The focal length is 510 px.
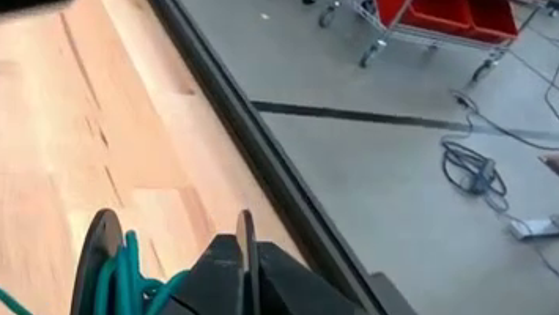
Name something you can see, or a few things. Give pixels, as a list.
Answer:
- teal strand [8,304]
- small black spool [106,292]

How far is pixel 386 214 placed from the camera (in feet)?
6.302

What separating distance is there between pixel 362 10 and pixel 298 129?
55.15 inches

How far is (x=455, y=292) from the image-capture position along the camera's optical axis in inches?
69.40

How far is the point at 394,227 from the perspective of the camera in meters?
1.885

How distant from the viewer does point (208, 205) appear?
319mm

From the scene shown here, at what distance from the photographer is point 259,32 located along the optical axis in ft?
8.782

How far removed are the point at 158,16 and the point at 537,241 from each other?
7.302 ft

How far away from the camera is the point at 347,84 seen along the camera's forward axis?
2.662 m

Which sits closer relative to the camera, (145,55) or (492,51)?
(145,55)

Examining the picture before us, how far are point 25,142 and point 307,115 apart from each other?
1.961m

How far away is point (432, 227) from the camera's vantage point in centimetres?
200.5

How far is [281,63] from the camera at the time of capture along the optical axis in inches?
98.79

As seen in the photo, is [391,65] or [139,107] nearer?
[139,107]

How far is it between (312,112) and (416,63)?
4.643 feet

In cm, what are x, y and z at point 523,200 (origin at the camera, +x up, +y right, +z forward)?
(-20.5, 111.5, 255.8)

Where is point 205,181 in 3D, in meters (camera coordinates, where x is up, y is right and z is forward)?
(-0.016, -0.050, 0.335)

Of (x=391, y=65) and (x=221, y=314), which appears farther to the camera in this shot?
(x=391, y=65)
